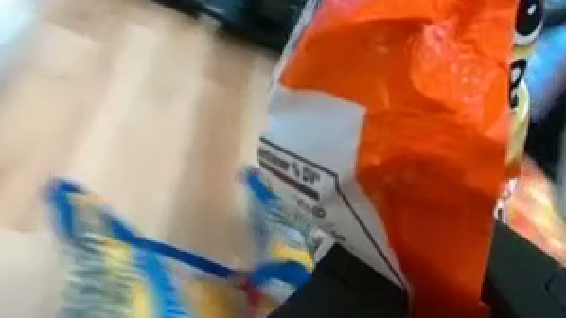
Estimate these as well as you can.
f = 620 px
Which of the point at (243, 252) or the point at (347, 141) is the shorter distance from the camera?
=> the point at (347, 141)
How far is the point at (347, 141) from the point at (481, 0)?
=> The distance is about 2.4 centimeters.
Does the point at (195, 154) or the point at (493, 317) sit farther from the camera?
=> The farther one is the point at (195, 154).
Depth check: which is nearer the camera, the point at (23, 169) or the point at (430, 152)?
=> The point at (430, 152) sits closer.
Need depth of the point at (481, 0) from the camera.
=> It's 7.1 centimeters away.
